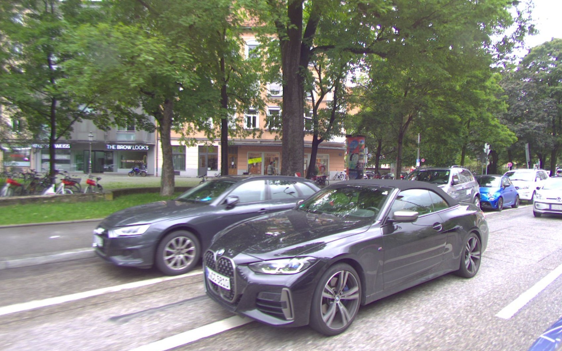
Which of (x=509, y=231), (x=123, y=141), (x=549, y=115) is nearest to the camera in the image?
(x=509, y=231)

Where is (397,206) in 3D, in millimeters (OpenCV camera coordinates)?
(1601, 405, 4465)

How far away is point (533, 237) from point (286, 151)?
883 centimetres

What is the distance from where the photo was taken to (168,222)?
4735mm

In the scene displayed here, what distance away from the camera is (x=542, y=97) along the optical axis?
114 ft

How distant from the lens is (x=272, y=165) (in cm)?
2685

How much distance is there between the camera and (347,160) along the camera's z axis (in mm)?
25433

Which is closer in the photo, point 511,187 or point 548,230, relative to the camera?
point 548,230

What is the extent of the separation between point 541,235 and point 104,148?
125ft

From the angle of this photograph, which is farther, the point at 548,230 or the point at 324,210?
the point at 548,230

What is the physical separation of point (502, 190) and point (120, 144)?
3413 centimetres

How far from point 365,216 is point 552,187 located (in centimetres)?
1053

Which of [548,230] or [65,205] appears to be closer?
[548,230]

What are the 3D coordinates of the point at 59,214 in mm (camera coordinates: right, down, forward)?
(-5621, 943, 8439)

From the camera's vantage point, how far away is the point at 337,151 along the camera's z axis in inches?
1504

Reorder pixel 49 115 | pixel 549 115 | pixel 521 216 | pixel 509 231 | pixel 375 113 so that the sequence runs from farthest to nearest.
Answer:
pixel 549 115 > pixel 375 113 > pixel 49 115 > pixel 521 216 > pixel 509 231

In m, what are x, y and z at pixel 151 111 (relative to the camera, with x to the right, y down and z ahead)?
(-5.06, -2.41, 12.94)

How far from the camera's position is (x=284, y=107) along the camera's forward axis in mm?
14117

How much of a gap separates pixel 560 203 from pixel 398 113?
8361 mm

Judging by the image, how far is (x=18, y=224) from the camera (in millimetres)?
7348

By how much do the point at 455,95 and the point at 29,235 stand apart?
2143 cm

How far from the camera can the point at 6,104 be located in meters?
17.1

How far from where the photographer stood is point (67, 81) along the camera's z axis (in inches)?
350
